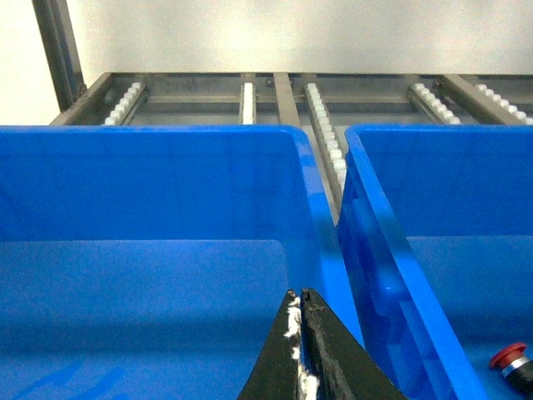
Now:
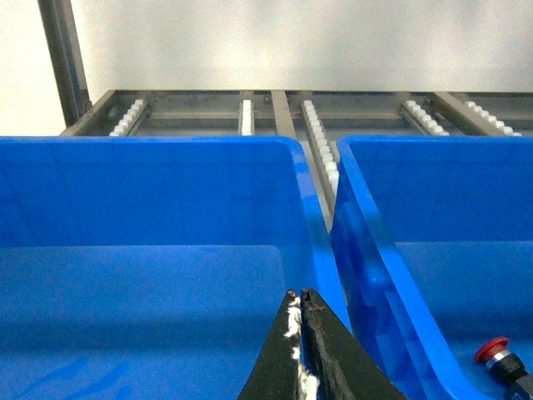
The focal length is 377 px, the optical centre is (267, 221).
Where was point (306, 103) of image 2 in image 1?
[310, 86]
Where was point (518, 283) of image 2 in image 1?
out of view
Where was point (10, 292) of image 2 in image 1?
[0, 290]
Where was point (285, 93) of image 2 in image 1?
[288, 75]
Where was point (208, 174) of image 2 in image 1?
[207, 166]
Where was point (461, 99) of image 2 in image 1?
[471, 82]
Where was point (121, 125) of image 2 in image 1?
[117, 110]
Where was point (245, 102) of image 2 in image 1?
[247, 85]
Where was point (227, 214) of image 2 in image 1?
[227, 208]
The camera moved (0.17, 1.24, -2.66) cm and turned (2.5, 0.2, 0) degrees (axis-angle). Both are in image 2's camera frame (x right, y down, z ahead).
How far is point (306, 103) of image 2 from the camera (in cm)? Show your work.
In image 1: (310, 86)
Lens distortion: small
Corrected for the turn = (310, 86) rotated by (-2.5, -0.2, 0) degrees = (308, 104)
Parallax in x = 308 − 306 = 2 px, too small to triangulate
Depth by eye ≈ 97.3 cm
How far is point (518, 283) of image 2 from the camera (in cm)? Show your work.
In image 1: out of view, so can't triangulate
Depth by eye ≈ 47.3 cm
